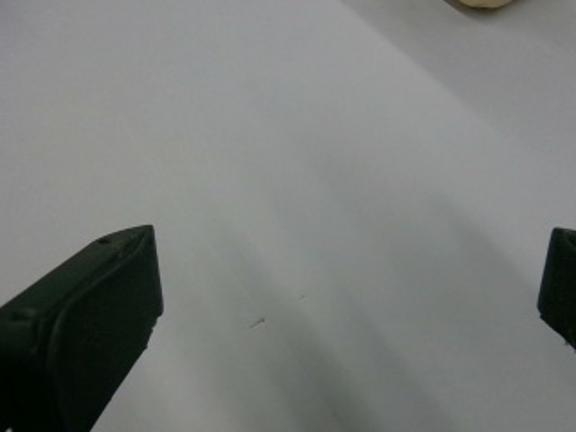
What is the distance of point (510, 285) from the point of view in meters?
0.15

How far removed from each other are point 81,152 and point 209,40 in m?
0.09

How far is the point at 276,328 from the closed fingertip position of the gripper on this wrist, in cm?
5.4

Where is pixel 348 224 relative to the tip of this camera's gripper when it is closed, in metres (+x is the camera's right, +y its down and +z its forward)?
(0.008, -0.003, 0.051)

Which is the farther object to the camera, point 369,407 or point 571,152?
point 571,152

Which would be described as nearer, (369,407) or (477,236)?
(369,407)

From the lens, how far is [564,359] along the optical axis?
5.32 inches

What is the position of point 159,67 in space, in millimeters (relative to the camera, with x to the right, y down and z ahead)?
(-66, -77, 206)

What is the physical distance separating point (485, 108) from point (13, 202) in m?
0.22

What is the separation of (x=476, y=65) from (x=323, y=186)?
4.24 inches

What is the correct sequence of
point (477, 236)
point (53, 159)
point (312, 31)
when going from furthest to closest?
point (312, 31) → point (53, 159) → point (477, 236)

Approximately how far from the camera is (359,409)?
0.437ft

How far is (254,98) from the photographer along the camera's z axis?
0.636 feet

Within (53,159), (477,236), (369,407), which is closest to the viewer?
(369,407)

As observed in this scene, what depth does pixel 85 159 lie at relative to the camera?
0.603ft

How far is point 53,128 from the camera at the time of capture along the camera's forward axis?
0.19m

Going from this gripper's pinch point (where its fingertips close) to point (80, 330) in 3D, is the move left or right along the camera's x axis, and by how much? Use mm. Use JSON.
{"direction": "left", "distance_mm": 49}

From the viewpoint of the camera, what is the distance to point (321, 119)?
186mm

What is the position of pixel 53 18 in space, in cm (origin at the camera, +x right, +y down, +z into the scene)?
(-13.0, -10.9, 22.5)

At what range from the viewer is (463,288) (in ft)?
0.49

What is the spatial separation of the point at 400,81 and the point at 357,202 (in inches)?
2.87

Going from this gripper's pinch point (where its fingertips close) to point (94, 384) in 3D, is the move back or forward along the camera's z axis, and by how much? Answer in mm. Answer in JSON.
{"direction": "back", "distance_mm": 45}

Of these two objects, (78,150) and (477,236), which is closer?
(477,236)

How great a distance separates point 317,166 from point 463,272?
2.99 inches

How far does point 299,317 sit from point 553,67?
0.18m

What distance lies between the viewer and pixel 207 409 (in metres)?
0.14

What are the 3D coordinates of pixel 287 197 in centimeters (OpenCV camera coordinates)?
(0.0, -0.8, 17.0)
